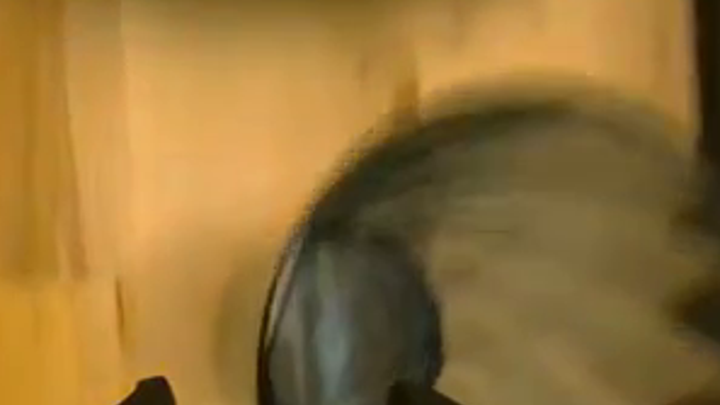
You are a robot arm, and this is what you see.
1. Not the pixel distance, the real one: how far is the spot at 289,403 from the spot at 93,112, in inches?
3.9 in
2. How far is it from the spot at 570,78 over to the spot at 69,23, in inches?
6.2 in
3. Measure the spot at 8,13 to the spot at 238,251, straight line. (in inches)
3.7 in
